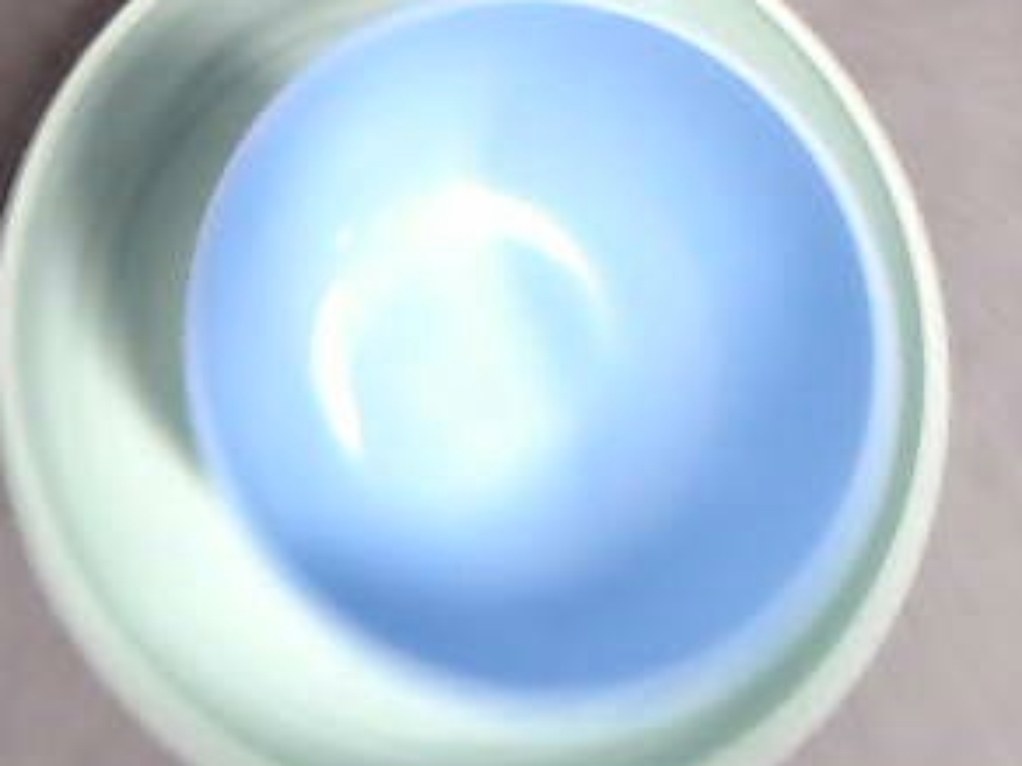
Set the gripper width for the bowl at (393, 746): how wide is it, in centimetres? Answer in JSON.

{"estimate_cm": 20.3}

